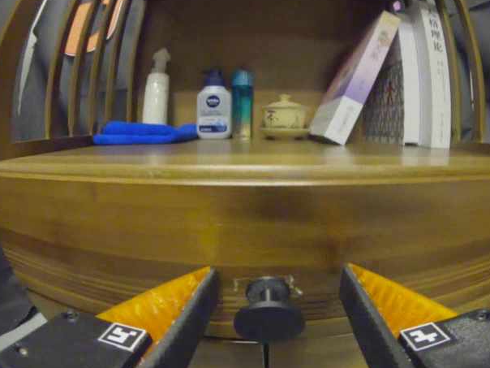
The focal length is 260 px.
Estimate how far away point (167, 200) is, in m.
0.131
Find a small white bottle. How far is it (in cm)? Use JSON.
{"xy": [157, 83], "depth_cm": 40.9}
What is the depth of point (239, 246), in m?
0.138
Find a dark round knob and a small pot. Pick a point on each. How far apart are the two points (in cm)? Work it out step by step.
Dark round knob: at (269, 320), depth ≈ 10.6 cm
Small pot: at (284, 113), depth ≈ 40.0 cm
Gap across the image ≈ 18.2 cm
Depth gap = 40.0 - 10.6 = 29.4 cm
Distance = √(gap across the image² + depth gap²) = √(18.2² + 29.4²) = 34.6 cm
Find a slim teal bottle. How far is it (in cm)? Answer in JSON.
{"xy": [240, 79], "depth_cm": 43.4}
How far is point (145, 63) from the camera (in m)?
0.438
